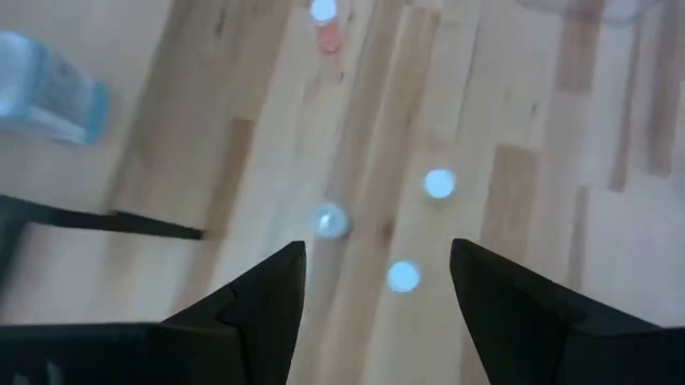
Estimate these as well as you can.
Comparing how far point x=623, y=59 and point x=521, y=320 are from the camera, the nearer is point x=521, y=320.
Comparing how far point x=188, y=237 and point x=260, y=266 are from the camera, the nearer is point x=260, y=266.
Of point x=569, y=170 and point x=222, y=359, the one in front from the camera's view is point x=222, y=359.
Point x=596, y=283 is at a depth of 13.5 inches.
